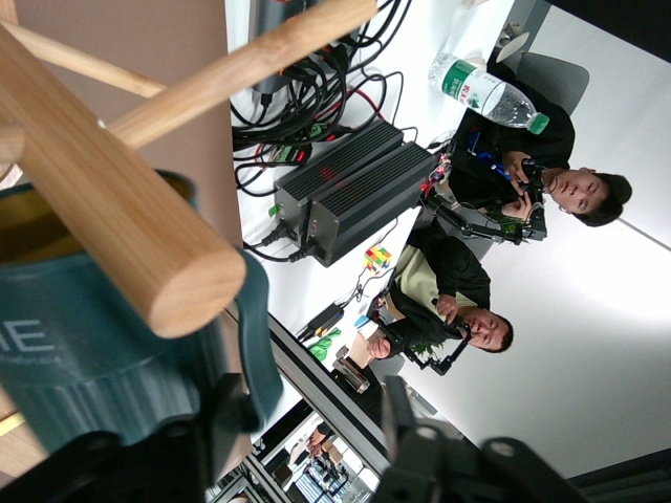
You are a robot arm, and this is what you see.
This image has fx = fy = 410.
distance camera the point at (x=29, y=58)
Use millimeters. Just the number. 118
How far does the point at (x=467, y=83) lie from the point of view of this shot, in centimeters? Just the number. 72.0
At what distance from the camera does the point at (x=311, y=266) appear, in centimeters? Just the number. 93.6
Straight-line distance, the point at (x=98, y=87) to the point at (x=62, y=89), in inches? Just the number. 10.5
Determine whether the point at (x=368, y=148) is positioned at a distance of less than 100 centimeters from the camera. Yep
